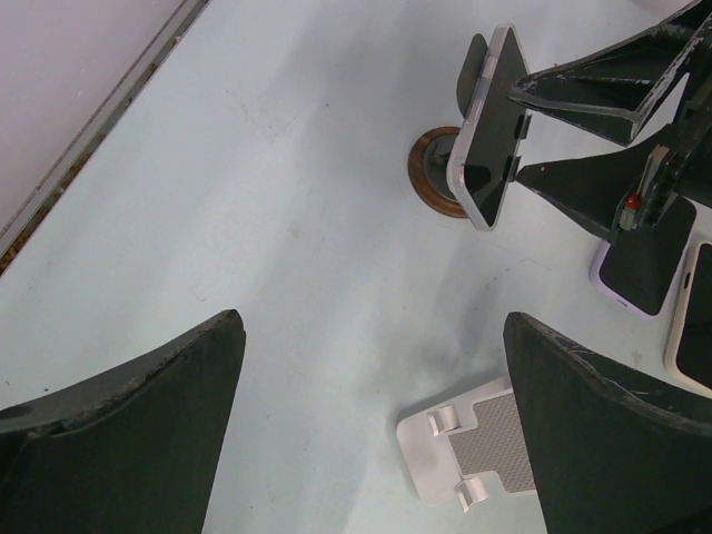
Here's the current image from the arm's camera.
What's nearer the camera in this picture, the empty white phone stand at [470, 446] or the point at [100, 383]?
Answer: The point at [100, 383].
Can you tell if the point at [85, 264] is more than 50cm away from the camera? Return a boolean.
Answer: False
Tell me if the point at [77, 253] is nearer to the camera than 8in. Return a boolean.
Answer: False
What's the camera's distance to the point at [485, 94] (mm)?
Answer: 328mm.
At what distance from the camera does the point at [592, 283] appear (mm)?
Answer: Roughly 437mm from the viewpoint.
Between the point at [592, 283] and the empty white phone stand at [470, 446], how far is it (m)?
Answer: 0.215m
